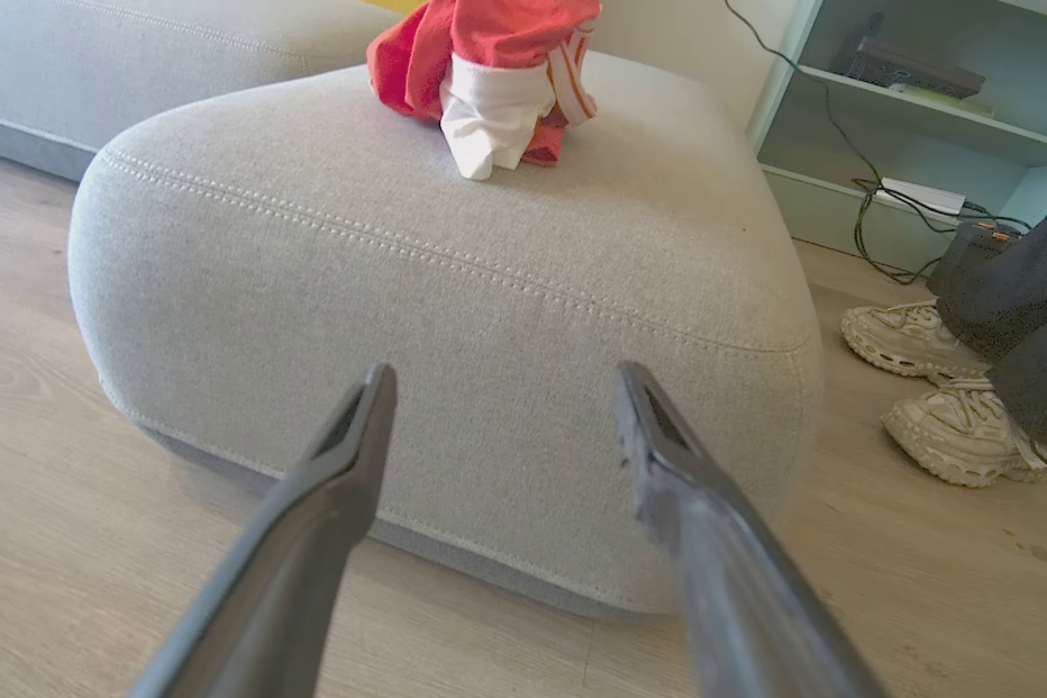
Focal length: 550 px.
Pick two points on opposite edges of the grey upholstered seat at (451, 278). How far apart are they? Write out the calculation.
Actual size ≈ 50.7 cm
Edges: (106, 147), (817, 417)
Size in the image = √((817 − 106)² + (417 − 147)²) = 761 px
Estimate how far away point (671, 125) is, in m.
0.59
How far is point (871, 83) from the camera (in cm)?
130.1
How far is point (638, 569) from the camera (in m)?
0.38
